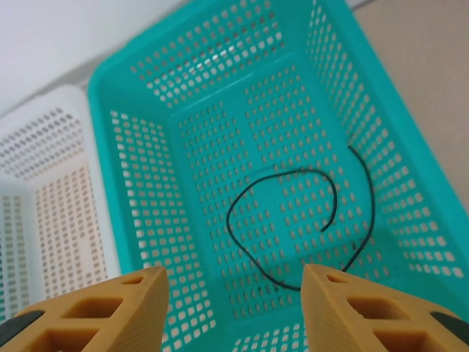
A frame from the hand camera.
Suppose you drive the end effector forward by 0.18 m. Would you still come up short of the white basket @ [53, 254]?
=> Yes
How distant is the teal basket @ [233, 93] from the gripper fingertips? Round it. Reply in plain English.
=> The teal basket @ [233, 93] is located 0.30 m from the end effector's fingertips.
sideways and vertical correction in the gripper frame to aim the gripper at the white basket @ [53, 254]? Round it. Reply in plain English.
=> The alignment correction needed for the white basket @ [53, 254] in the gripper's frame is 0.27 m left and 0.22 m down.
